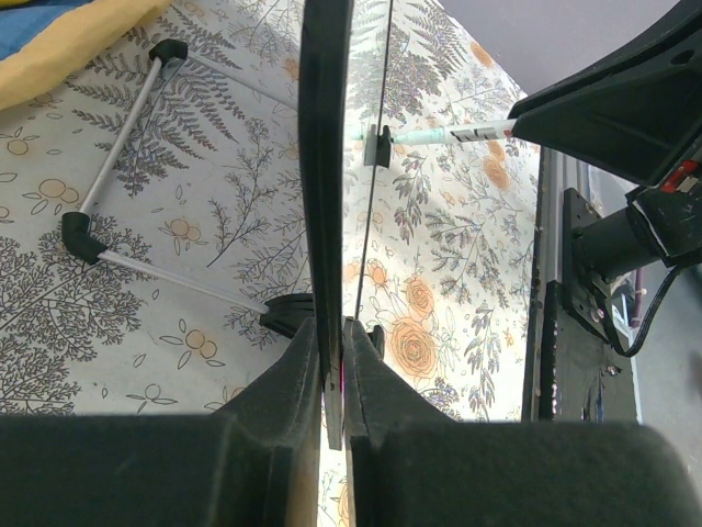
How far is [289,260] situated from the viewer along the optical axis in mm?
280

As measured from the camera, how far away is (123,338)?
0.673ft

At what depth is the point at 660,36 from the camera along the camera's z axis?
240 millimetres

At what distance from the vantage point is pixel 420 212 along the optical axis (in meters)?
0.383

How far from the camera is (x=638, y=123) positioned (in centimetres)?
24.7

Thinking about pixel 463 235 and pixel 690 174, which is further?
pixel 463 235

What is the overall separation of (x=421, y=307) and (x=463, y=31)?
450 millimetres

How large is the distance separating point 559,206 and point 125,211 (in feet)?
1.548

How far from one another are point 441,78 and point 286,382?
1.610 ft

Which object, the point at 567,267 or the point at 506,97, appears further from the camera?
the point at 506,97

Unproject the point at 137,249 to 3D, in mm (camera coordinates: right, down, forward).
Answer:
(-104, -7, 226)

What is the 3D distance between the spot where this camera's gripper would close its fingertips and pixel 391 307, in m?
0.168

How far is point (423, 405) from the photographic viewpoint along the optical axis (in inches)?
3.24

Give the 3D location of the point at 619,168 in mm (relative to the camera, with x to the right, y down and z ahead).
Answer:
(148, -52, 263)

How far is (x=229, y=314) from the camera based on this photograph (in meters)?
0.241

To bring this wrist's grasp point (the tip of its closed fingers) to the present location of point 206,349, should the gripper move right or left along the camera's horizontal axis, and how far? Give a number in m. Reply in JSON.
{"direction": "left", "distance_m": 0.064}

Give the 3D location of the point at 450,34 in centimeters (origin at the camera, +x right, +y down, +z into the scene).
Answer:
(12.2, -28.2, 58.5)

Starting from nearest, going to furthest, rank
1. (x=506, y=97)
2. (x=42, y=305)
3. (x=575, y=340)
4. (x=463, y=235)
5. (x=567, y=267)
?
(x=42, y=305)
(x=463, y=235)
(x=575, y=340)
(x=567, y=267)
(x=506, y=97)

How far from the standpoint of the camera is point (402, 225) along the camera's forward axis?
0.359 meters

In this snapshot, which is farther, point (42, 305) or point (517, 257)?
point (517, 257)

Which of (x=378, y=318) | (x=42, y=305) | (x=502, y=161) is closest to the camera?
(x=42, y=305)

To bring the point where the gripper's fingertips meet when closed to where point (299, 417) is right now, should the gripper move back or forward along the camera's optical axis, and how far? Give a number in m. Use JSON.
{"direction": "back", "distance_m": 0.074}

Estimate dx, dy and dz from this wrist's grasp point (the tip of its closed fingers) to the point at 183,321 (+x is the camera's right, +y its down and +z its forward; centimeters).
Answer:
(-7.5, 0.7, 7.6)

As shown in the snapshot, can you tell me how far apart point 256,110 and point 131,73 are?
0.263 ft

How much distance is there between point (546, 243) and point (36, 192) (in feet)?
1.467

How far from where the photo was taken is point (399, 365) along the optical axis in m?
0.296

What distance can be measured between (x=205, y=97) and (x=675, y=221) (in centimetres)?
40.8
